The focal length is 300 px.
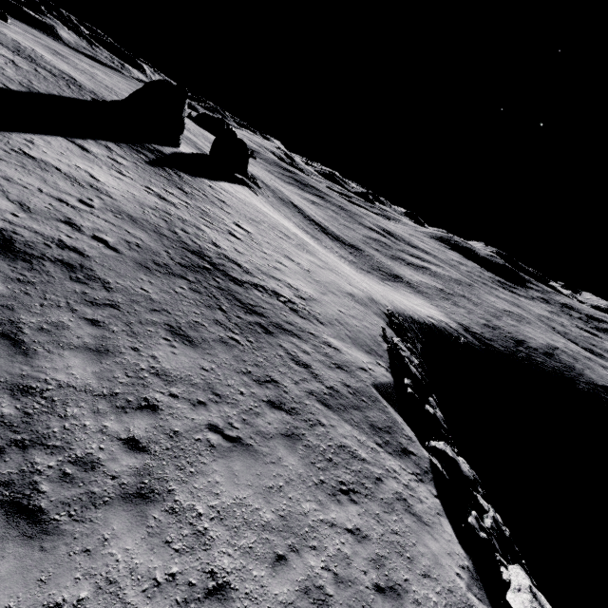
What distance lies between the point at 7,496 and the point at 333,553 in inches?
252

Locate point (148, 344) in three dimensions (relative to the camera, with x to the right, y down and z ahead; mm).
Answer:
(-4774, 1241, 9344)

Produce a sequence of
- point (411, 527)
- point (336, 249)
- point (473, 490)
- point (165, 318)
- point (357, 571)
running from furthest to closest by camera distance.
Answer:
1. point (336, 249)
2. point (473, 490)
3. point (165, 318)
4. point (411, 527)
5. point (357, 571)

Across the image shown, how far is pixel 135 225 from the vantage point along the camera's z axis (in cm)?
1506

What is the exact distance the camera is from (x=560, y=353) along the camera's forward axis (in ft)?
251

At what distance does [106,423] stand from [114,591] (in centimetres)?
312

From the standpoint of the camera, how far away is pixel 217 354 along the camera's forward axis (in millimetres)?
10477

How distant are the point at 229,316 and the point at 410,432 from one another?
925 cm

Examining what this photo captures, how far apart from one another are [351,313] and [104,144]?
22681 millimetres

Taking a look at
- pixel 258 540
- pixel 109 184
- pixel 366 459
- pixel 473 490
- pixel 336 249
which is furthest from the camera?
pixel 336 249

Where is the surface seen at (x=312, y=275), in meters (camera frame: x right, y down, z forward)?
(0.62, -2.16, 23.39)

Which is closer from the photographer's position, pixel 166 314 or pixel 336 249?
pixel 166 314

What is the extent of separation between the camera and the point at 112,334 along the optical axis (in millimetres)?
8953

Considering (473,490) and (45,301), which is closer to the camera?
(45,301)

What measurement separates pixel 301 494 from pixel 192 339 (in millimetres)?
5935

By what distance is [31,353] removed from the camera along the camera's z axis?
7.25 metres

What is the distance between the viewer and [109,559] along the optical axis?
507cm

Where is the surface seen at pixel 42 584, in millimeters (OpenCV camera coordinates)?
(-3874, 4155, 4500)

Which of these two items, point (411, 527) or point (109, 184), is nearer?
point (411, 527)

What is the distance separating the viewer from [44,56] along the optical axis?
36.2m

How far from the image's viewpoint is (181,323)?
10922 millimetres

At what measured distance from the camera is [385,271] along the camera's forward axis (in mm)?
76875

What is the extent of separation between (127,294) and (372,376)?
11.2 meters
